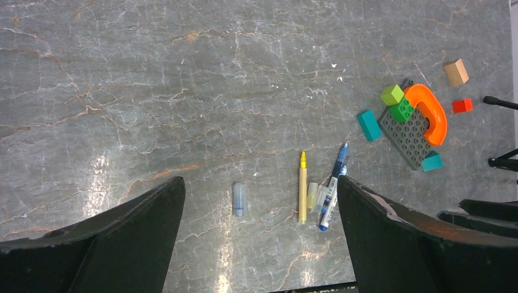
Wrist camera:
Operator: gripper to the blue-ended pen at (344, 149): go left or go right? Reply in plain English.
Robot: To reach the blue-ended pen at (344, 149), the hand has to go right.
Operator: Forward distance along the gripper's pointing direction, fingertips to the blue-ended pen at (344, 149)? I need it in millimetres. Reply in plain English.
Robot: The gripper's remaining advance to be level with the blue-ended pen at (344, 149) is 185 mm.
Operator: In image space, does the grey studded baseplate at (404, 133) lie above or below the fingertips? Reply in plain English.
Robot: The grey studded baseplate at (404, 133) appears above the fingertips in the frame.
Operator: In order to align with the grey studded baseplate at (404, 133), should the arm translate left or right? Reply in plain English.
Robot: The lateral correction needed for the grey studded baseplate at (404, 133) is to the right.
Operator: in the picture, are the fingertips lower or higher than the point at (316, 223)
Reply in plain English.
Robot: In the picture, the fingertips appear higher than the point at (316, 223).
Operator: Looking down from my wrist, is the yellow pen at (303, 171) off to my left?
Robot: No
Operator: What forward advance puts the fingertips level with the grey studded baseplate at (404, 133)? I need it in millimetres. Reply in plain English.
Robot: The remaining forward travel before the fingers are even with the grey studded baseplate at (404, 133) is 241 mm.
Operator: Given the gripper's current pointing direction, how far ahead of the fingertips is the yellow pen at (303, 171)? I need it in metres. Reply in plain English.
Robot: Along the gripper's pointing direction, the yellow pen at (303, 171) lies ahead of the fingertips by 0.137 m.
